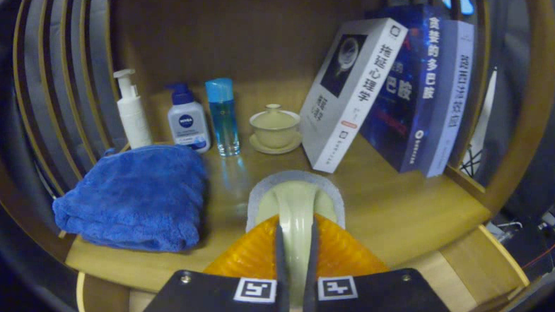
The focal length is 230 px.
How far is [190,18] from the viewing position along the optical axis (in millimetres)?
314

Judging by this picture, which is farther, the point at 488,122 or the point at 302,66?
the point at 488,122

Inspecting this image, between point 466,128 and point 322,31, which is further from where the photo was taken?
point 322,31

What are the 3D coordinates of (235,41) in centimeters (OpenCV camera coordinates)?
(-7.9, -22.7, 35.4)

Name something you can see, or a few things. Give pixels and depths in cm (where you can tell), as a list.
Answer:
- wooden countertop (406, 205): 24.9 cm
- folded blue towel (138, 195): 20.4 cm
- clear blue bottle (223, 116)
- white pump bottle (131, 110): 31.6 cm
- lidded tea bowl (274, 127): 34.3 cm

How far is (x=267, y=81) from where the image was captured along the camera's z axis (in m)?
0.407

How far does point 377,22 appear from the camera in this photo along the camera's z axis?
9.09 inches

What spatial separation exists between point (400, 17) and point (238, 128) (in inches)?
14.21

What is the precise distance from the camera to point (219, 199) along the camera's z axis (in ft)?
0.946

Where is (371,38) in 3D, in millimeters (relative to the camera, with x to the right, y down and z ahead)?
(118, -170, 241)

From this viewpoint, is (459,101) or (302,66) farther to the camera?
(302,66)

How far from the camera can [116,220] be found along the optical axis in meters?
0.176

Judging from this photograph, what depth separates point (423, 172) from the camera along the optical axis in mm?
294

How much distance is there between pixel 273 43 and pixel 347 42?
0.134 metres

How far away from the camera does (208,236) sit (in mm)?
233

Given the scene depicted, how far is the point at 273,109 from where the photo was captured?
1.192ft

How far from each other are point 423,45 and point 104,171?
0.431 m

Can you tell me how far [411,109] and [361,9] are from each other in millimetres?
266
